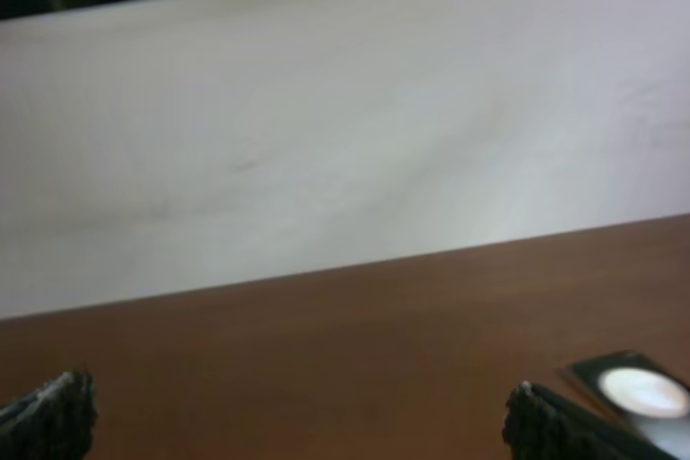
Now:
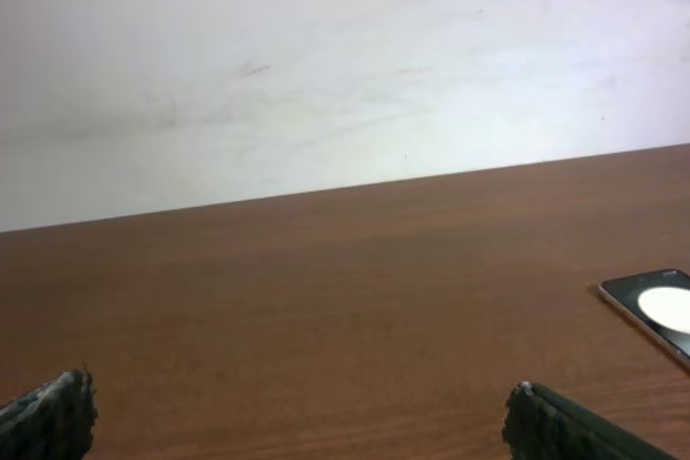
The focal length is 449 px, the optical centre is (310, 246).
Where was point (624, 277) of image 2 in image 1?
[590, 359]
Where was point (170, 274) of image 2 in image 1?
[165, 363]
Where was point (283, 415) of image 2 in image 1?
out of view
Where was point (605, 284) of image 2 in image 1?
[572, 366]
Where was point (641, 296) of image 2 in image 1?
[604, 378]
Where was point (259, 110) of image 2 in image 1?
[249, 201]
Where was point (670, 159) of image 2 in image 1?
[626, 236]
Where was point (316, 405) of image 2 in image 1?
out of view
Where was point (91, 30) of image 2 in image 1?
[94, 134]
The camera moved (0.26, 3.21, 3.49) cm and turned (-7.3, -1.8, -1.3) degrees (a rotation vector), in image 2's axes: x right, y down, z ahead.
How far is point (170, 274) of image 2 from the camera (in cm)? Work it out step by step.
Match in image 1: (165, 363)
Lens distortion: small
Without the rotation = (165, 363) rotated by (7.3, 1.8, 1.3) degrees = (182, 300)
Shift in y = 300 - 274 = 26 px
Pixels from centre = 300 - 246 = 54 px
Depth = (focal length * move down - pixels from centre * move ahead) / shift = (449 * 3.21 - 54 * 3.49) / 26 = (1441.29 - 188.46) / 26 = 1252.83 / 26 = 48.2 cm
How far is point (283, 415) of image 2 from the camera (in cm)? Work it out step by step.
Match in image 1: out of view, so can't triangulate
Depth ≈ 30.2 cm
